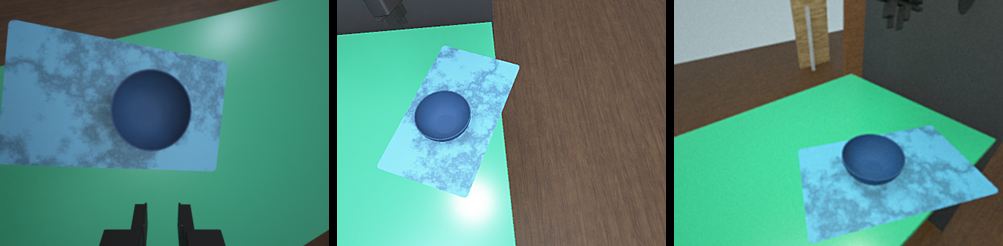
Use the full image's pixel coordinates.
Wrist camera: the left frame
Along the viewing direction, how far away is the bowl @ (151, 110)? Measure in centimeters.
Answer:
46.1 centimeters
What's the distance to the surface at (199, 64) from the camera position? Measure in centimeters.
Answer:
49.2 centimeters
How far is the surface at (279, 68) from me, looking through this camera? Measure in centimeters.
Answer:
55.6 centimeters
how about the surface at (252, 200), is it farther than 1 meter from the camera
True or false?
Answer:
False
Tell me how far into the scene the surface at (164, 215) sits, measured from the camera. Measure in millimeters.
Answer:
487 millimeters
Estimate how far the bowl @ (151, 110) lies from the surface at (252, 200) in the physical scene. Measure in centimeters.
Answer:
38.4 centimeters
